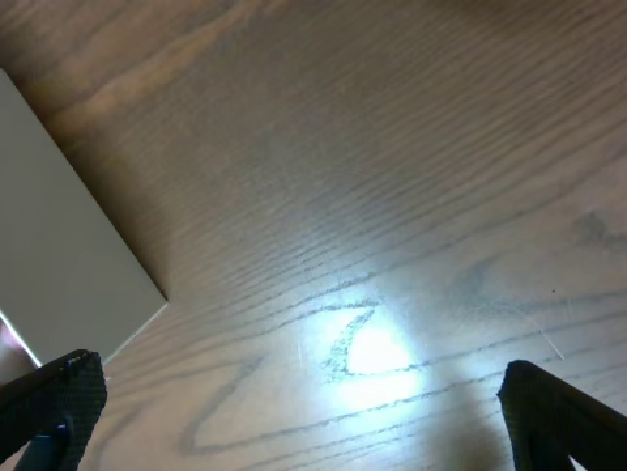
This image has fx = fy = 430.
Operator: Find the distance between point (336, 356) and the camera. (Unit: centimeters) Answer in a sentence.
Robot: Measured from the camera, point (336, 356) is 28.4 cm away.
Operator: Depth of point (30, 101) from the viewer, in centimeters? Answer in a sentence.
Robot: Point (30, 101) sits 26.4 cm from the camera.
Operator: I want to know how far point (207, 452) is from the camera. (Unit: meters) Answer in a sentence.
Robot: The estimated depth of point (207, 452) from the camera is 0.324 m.
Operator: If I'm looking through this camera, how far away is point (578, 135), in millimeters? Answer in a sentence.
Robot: Point (578, 135) lies at roughly 227 mm from the camera.
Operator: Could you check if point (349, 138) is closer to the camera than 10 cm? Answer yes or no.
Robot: No.
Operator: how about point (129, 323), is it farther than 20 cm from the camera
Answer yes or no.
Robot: Yes.
